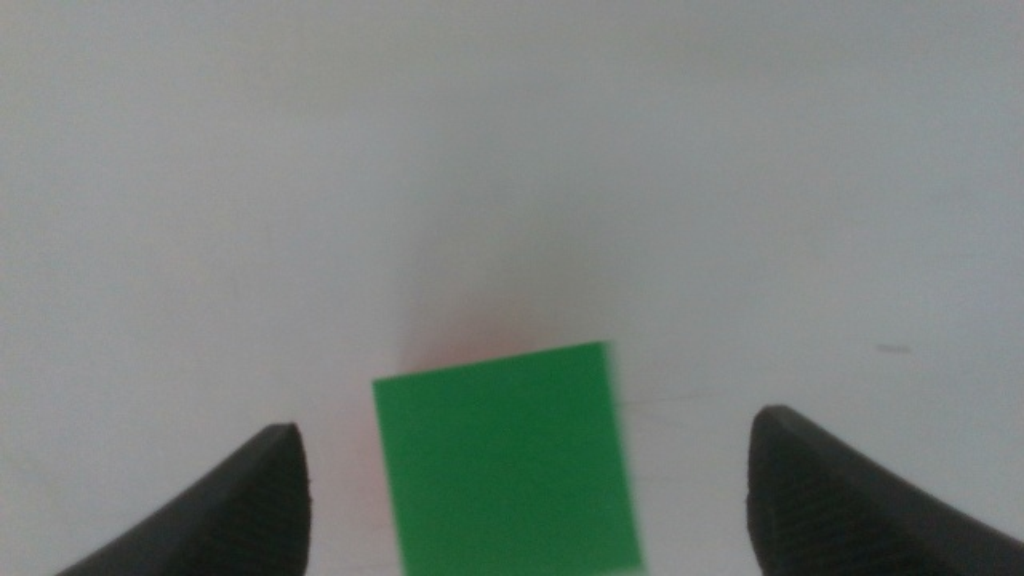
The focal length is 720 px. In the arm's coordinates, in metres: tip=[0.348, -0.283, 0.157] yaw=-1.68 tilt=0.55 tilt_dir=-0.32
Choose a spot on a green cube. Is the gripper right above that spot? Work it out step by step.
Green cube: pixel (504, 464)
Where the gripper would land: (526, 457)
Gap right in the picture: about -0.004 m
Gap up in the picture: about -0.001 m
Picture right, in the arm's axes = (cos(yaw), sin(yaw)) = (cos(-1.68), sin(-1.68)) = (-0.109, -0.994)
Picture up, in the arm's axes = (-sin(yaw), cos(yaw)) = (0.994, -0.109)
Move = gap right * picture right + gap up * picture up = -0.004 * (-0.109, -0.994) + (-0.001) * (0.994, -0.109) = (-0.001, 0.004) m
New position = tip + move = (0.348, -0.283) + (-0.001, 0.004) = (0.347, -0.279) m
Distance to move = sqrt((-0.001)^2 + 0.004^2) = 0.004 m
Lined up (within 0.02 m)? 0.004 < 0.02, so yes
